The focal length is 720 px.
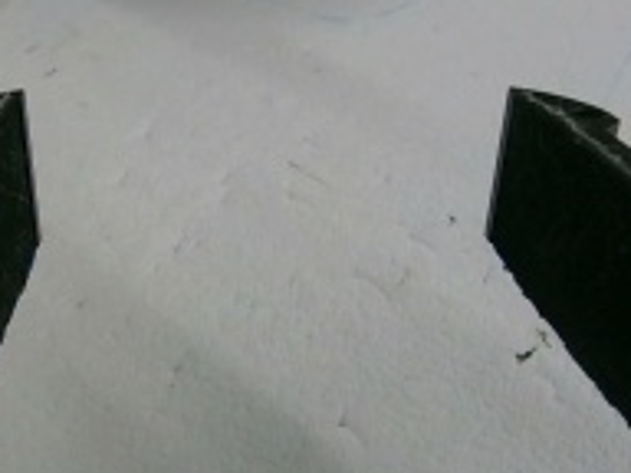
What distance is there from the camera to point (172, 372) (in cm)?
16.0

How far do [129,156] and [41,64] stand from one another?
0.169ft

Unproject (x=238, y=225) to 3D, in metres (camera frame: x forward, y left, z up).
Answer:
(0.188, 0.021, 0.003)

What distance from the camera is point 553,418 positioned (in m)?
0.167

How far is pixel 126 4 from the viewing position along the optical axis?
0.791 feet

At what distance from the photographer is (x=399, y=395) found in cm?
16.4

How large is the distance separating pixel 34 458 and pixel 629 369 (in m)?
0.113

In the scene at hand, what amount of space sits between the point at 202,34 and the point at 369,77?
58 mm

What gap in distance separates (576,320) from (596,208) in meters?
0.015

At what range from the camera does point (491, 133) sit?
22.1cm

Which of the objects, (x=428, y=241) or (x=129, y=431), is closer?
(x=129, y=431)

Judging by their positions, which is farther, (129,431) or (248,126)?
(248,126)

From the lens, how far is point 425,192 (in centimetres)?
20.3

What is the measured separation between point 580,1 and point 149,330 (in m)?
0.200

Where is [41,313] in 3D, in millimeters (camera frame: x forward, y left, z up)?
(164, 65, -19)

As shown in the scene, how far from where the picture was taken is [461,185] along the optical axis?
206mm

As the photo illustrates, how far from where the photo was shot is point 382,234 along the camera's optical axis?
192mm

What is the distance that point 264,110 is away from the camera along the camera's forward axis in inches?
8.50

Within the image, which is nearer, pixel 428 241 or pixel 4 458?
pixel 4 458

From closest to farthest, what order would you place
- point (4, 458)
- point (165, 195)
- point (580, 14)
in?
point (4, 458) < point (165, 195) < point (580, 14)

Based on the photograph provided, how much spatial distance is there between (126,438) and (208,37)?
13.9cm

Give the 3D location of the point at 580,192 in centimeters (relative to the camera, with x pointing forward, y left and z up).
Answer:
(9.6, -3.3, 0.6)

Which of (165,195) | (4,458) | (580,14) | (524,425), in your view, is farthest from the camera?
(580,14)
